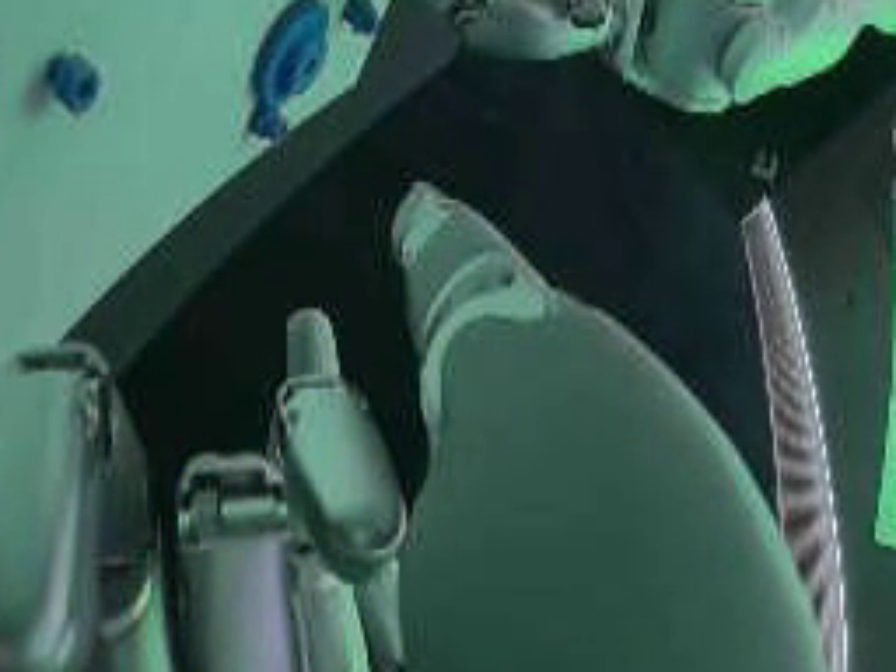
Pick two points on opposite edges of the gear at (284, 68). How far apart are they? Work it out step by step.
Real size ≈ 7.8 cm
Endpoints: (253, 132), (318, 1)
Apparent size = √((318 - 253)² + (132 - 1)²) = 146 px
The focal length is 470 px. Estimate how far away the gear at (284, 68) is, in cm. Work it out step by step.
Distance = focal length · real size / apparent size = 470 · 7.8 / 146 = 25.1 cm
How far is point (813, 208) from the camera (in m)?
1.840
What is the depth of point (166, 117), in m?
0.184
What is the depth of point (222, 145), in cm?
25.6
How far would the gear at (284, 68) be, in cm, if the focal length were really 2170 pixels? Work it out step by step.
Distance = focal length · real size / apparent size = 2170 · 7.8 / 146 = 115.9 cm
